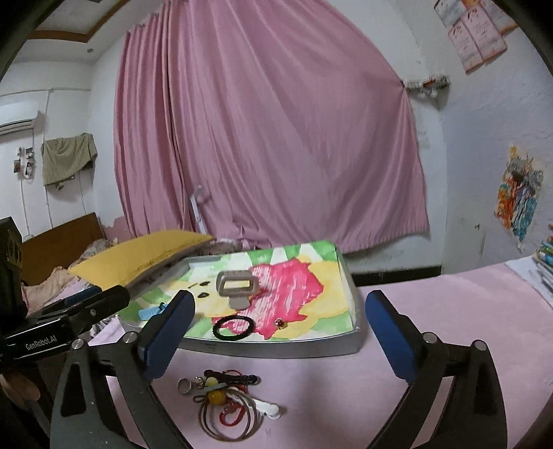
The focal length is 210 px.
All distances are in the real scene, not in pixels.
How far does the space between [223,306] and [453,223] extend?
1430mm

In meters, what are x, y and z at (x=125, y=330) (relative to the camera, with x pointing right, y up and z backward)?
(-0.241, -0.155, -0.246)

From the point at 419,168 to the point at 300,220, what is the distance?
85.3cm

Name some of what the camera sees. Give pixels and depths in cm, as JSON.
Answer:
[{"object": "tray", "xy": [277, 347], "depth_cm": 19.4}]

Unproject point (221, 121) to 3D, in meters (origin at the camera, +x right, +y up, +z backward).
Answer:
(-0.376, 0.742, -1.242)

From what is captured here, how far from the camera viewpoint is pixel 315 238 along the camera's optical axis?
137.9cm

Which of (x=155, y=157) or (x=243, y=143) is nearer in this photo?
(x=243, y=143)

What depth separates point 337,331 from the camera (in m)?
0.225

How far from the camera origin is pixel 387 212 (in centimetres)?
118.3

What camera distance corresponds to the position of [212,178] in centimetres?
142.9

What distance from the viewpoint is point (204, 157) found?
4.543 feet

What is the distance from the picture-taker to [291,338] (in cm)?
23.1

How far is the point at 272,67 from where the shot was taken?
3.393ft

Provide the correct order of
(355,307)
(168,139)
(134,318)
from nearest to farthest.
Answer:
(355,307) → (134,318) → (168,139)

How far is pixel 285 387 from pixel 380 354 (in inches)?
4.16

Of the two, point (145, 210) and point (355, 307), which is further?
point (145, 210)

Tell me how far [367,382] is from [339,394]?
3.1 cm

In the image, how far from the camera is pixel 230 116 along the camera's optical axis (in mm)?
1241
